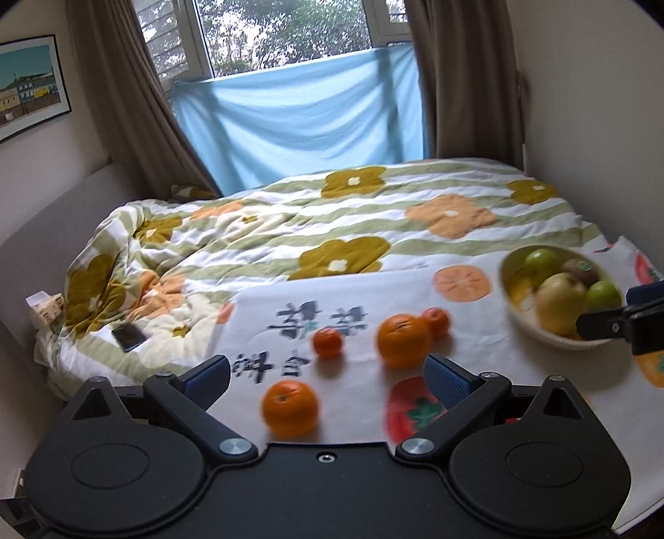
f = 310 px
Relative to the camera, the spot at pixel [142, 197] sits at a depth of 59.9 inches.
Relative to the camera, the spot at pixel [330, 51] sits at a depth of 49.1 inches.
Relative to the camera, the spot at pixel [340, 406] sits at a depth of 12.0 inches.
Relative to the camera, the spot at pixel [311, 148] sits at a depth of 61.3 inches.
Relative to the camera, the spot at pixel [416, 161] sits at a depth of 49.9 inches.
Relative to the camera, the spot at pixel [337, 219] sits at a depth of 40.1 inches.
